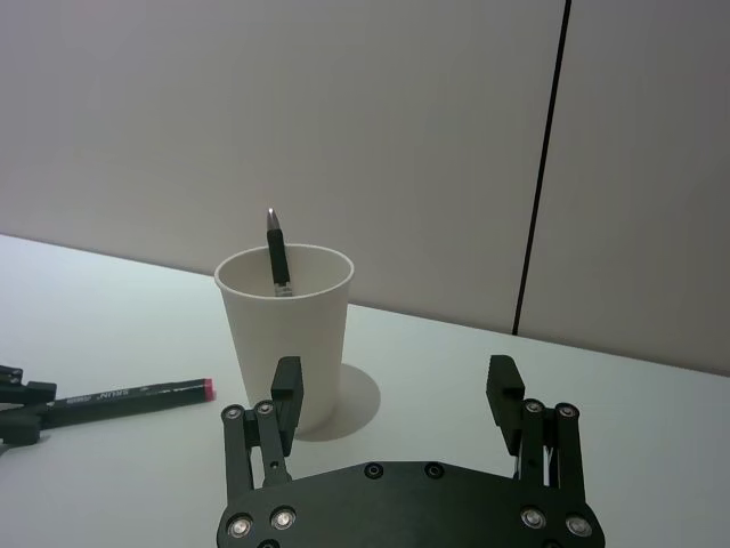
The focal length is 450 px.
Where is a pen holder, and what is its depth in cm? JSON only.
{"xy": [272, 328], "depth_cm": 26.2}
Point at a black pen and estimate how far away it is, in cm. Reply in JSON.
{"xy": [275, 236], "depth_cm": 31.9}
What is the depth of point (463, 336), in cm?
43.7
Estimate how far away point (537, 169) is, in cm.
37.8
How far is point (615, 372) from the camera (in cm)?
38.4
